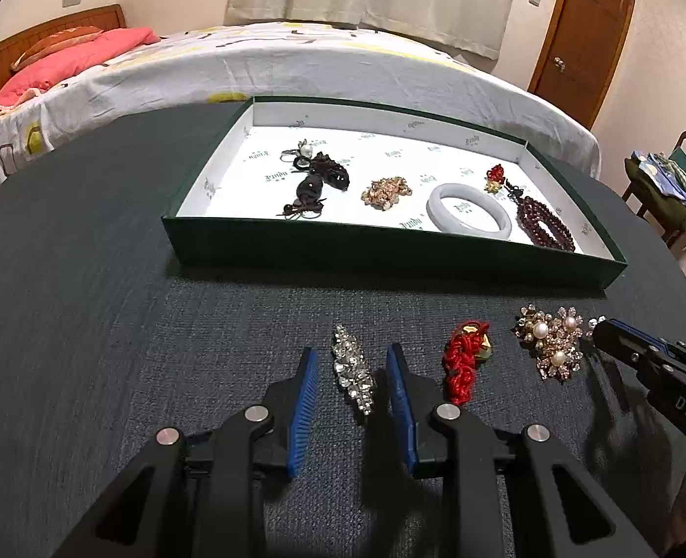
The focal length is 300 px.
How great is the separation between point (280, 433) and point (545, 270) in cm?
18.1

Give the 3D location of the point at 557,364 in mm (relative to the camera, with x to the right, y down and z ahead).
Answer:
(120, 48, 132)

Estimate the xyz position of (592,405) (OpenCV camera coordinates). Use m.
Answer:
(0.149, 0.077, 0.122)

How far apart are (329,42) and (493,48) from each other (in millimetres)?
1622

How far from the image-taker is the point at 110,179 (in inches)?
8.47

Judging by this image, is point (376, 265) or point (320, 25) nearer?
point (376, 265)

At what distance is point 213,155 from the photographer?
188mm

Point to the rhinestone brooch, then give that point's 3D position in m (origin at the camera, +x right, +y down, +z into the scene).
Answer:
[353, 375], at (0.004, 0.041, 0.123)

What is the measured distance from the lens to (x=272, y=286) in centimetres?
15.4

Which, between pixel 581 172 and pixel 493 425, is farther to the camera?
pixel 581 172

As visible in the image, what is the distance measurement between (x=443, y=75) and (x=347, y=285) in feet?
1.559

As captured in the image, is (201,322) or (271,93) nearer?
(201,322)

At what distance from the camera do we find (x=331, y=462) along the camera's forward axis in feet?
0.334

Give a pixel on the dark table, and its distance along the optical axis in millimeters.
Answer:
(104, 320), 125 millimeters

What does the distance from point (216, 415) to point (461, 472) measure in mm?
97

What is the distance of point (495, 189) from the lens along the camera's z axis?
0.249 meters

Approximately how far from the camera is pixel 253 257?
0.150m

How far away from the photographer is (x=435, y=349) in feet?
0.463

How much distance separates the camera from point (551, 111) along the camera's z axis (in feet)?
1.435
